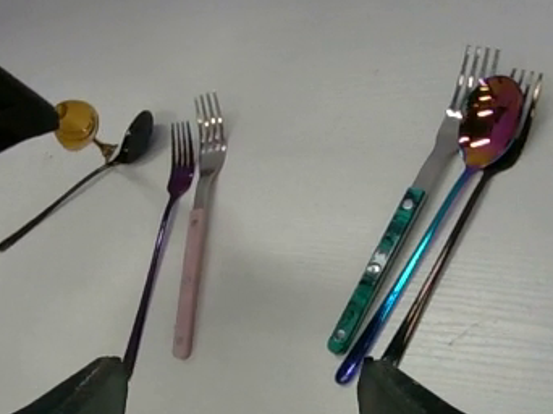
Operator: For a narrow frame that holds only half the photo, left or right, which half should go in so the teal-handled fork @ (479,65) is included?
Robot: right
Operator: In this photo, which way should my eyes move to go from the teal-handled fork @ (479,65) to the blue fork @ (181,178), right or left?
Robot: left
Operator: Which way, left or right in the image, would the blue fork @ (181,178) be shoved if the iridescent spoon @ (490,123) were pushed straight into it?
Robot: left
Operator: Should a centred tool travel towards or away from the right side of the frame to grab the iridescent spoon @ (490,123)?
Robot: towards
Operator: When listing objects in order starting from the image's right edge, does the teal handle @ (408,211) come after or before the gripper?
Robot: before
